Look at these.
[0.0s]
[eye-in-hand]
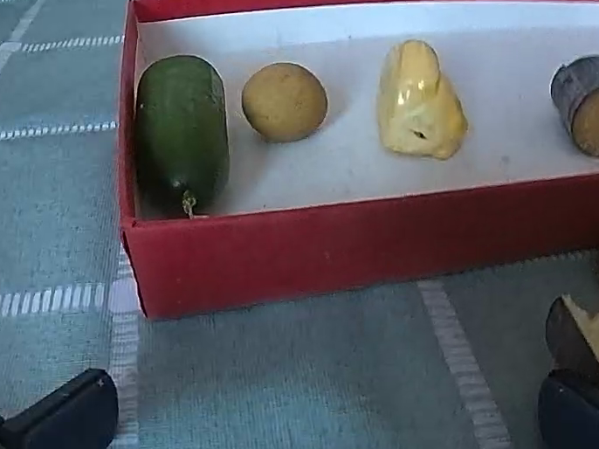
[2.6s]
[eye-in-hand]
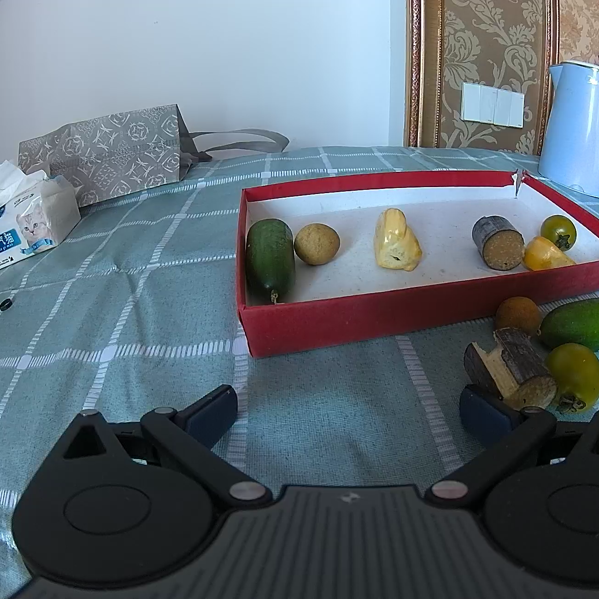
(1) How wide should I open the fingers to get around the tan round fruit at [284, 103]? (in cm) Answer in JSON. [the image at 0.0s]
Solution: {"result_cm": 3.1}
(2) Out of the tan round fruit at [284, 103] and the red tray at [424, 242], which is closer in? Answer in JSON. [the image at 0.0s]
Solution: {"result": "red tray"}
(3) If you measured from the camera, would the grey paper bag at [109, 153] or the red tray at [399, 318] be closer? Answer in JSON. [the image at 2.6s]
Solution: {"result": "red tray"}
